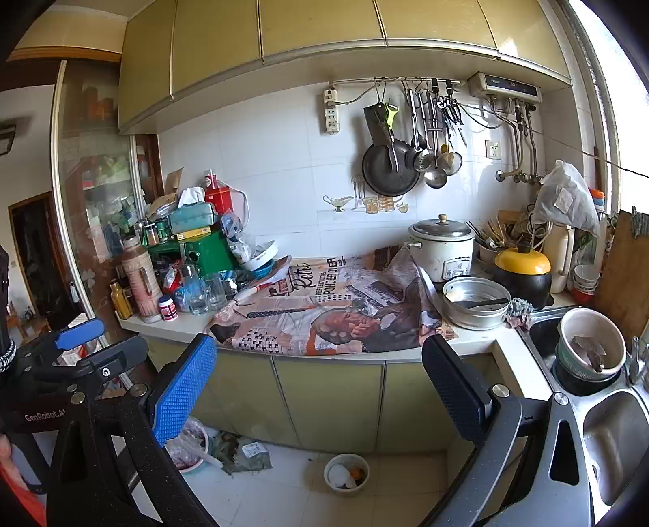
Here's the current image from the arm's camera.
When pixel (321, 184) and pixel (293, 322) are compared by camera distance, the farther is pixel (321, 184).
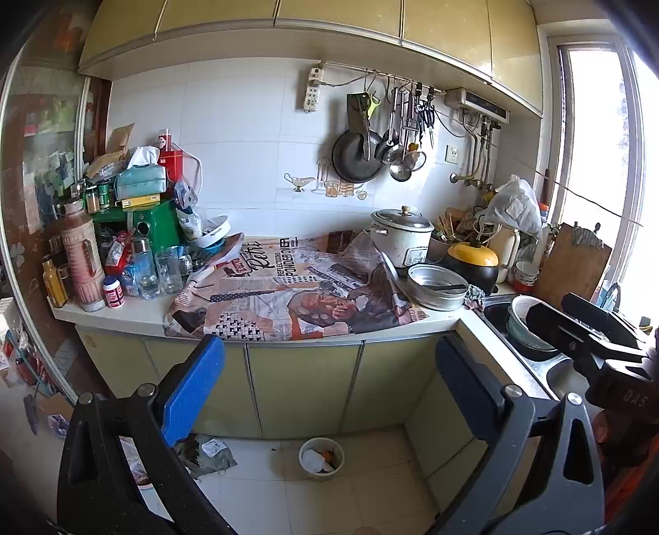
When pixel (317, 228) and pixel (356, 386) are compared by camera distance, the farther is pixel (317, 228).
